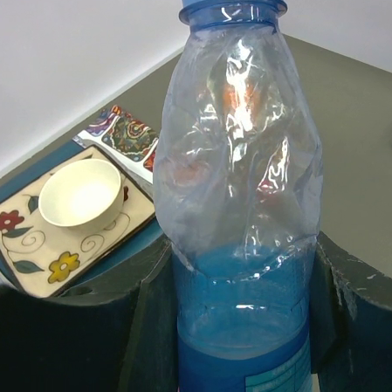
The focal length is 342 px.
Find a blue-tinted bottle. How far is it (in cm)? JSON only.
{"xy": [239, 147], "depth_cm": 9.0}
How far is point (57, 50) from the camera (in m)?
0.615
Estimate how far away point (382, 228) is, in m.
0.493
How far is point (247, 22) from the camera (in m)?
0.094
